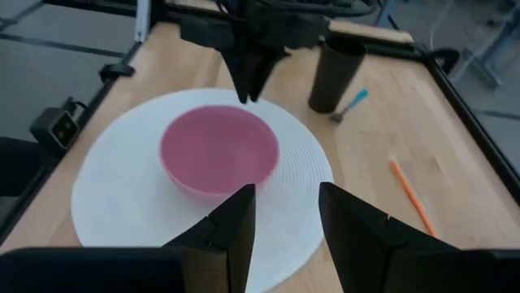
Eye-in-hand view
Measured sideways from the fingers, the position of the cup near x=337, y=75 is 12.0 cm to the right.
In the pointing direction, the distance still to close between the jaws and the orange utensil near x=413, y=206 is 24.7 cm.
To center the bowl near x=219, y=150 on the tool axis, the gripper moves 7.1 cm to the left and 8.5 cm down.
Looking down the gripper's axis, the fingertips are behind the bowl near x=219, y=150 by 26.5 cm.
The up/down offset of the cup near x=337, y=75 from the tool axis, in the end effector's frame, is 1.4 cm up.
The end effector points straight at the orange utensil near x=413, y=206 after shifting 22.3 cm to the right and 16.9 cm down.
